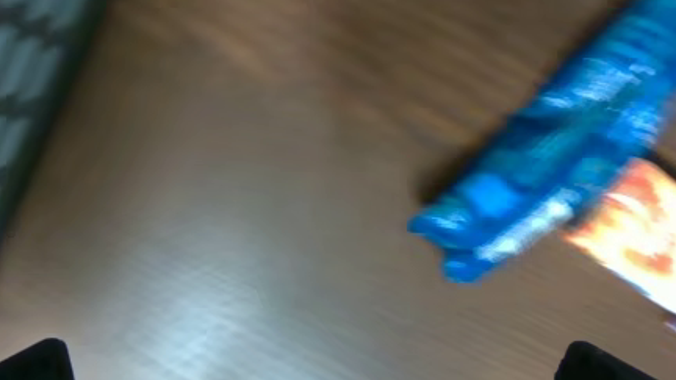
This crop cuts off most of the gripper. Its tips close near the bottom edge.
To bring the tool in line with the orange packet at (656, 235), nudge it right.
The off-center distance of the blue packet at (551, 163) from the gripper centerline is 122 mm to the right.
The along-axis distance from the fingertips to the orange packet at (656, 235) works out to 147 mm.
Along the tool axis, the blue packet at (551, 163) sits beyond the tool tip by 164 mm.
